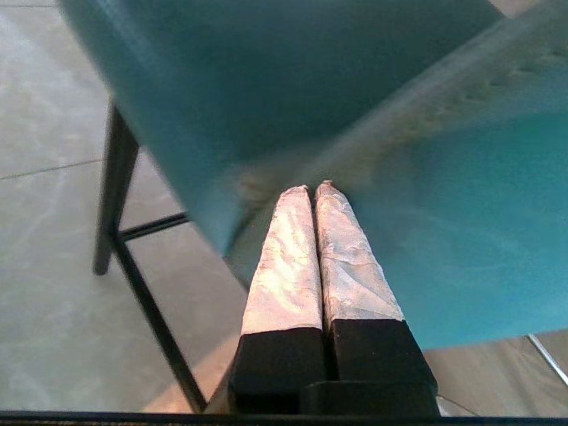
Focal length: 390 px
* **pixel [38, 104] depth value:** 914 millimeters
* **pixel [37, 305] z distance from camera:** 665 millimeters
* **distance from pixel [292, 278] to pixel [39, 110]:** 1035 millimeters
